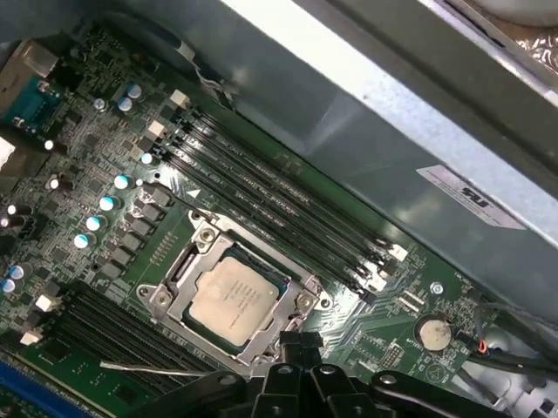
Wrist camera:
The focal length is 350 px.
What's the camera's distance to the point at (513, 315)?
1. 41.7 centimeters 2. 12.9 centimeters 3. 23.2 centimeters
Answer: 3
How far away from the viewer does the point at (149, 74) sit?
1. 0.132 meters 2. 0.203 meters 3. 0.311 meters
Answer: 2
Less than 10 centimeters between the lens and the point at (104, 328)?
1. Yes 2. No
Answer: 2
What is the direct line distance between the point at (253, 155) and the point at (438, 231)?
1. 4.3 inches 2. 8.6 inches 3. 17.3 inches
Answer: 1
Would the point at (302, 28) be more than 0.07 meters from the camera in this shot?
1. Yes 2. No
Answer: 2
